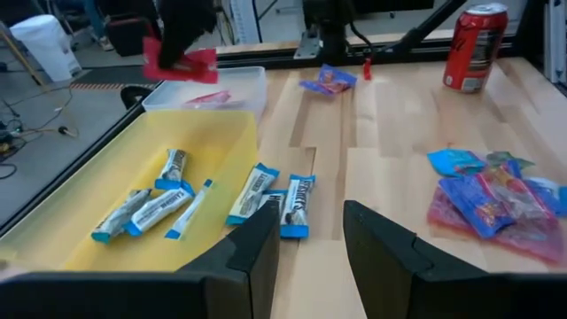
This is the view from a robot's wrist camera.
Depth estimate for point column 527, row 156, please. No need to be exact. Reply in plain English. Looks like 35 cm.
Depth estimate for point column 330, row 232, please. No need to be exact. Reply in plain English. Looks like 31 cm.
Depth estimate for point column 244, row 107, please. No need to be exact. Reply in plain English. Looks like 43 cm.
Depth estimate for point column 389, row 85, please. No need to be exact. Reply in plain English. Looks like 52 cm.
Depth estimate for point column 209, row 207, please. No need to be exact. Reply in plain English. Looks like 29 cm.
